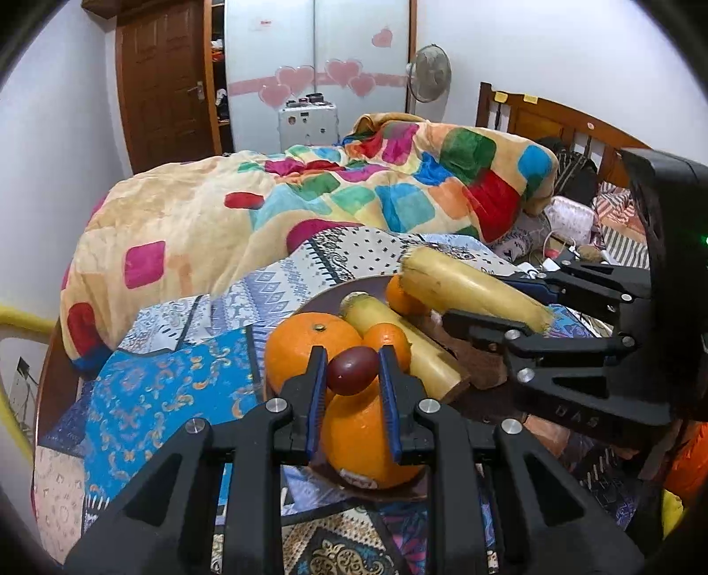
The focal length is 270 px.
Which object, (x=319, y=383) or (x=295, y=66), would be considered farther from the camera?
(x=295, y=66)

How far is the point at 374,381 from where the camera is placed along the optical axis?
12.6 cm

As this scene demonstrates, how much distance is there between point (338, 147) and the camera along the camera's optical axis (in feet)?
3.127

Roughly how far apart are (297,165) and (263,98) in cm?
119.9

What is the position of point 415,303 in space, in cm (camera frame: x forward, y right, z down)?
(20.4, 4.6, 1.3)

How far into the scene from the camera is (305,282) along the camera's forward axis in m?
0.353

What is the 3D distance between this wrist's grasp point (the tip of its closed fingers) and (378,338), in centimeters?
2.7

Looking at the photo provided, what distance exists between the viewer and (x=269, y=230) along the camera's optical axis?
38.8cm

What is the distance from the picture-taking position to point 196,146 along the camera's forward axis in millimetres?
1878

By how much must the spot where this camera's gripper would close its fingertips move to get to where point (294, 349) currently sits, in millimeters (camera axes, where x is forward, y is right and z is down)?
(20, -35, 2)

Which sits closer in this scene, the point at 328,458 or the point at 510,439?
the point at 510,439

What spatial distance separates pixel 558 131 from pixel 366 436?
149.7 cm

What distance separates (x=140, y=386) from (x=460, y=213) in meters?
0.585

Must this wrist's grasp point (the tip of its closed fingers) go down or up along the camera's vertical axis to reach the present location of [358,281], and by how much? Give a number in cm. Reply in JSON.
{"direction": "up", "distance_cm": 3.9}

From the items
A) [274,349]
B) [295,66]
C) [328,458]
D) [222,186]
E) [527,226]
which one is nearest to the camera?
[328,458]

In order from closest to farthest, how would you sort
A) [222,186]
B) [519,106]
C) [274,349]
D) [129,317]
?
[274,349], [129,317], [222,186], [519,106]

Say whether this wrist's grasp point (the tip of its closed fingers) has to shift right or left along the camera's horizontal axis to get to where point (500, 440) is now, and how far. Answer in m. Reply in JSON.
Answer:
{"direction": "right", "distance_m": 0.042}

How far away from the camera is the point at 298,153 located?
88.7cm

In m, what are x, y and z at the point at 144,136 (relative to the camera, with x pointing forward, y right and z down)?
(1.585, -1.859, -1.324)

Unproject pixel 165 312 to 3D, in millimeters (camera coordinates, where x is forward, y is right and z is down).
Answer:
(302, -256, 36)

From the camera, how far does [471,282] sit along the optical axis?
14.8cm

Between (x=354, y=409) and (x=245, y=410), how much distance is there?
0.104 metres

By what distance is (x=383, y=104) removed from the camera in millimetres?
1774

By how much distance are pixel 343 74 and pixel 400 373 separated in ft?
6.945

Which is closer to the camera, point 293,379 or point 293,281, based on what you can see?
point 293,379

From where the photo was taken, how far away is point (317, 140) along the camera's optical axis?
1.457 metres

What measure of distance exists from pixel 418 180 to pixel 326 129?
1119 millimetres
